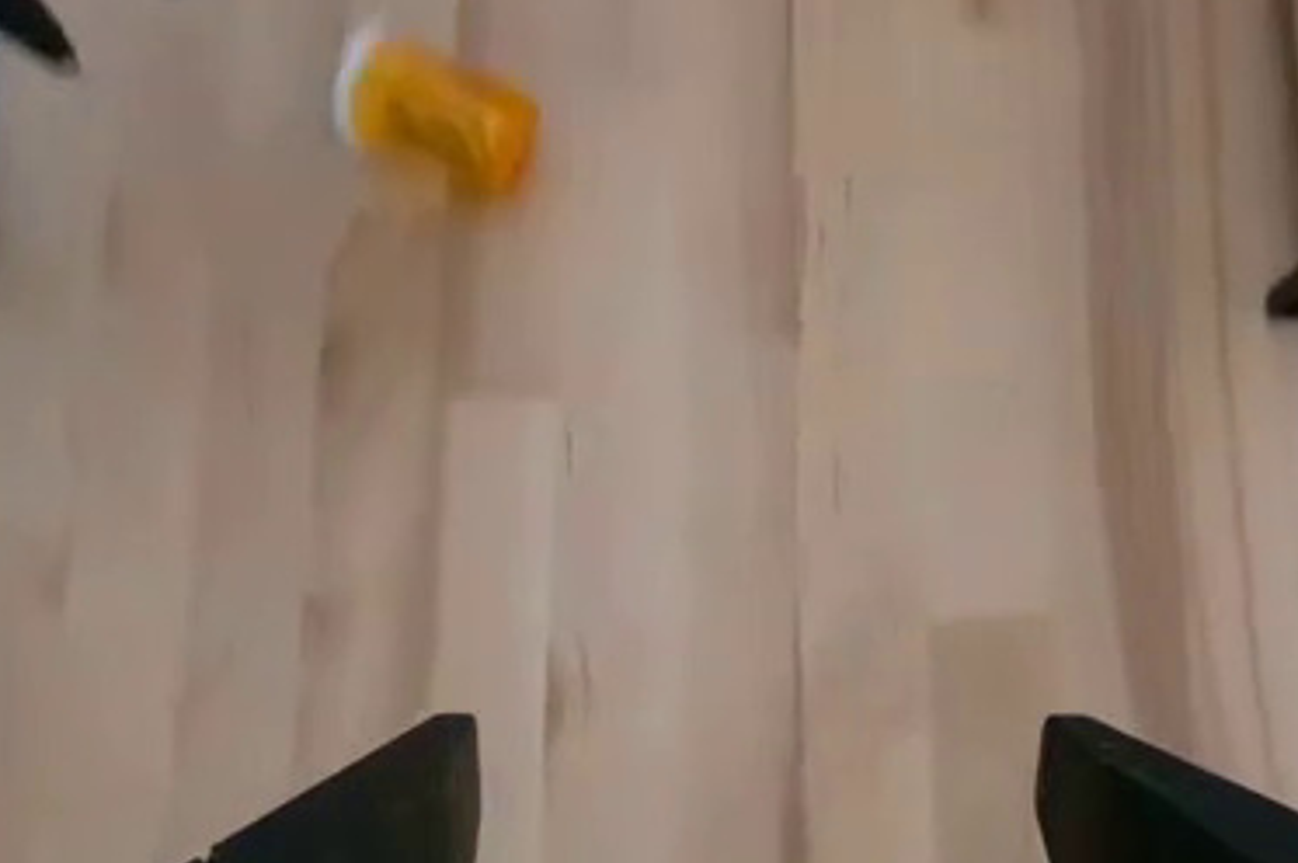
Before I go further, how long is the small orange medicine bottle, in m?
About 0.075 m

